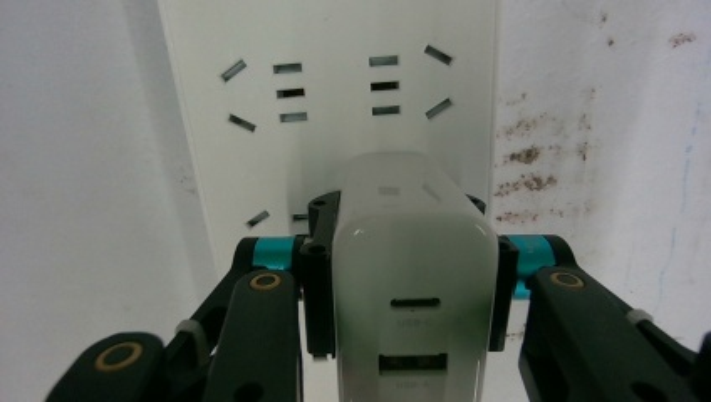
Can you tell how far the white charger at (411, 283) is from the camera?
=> 6.7 centimetres
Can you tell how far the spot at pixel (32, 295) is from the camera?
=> 15.1 centimetres
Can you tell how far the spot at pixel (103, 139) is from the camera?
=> 13.0 centimetres
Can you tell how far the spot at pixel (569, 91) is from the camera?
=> 12.4 centimetres
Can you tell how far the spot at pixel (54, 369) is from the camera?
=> 16.3 centimetres
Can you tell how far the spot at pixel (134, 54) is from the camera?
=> 12.0 centimetres
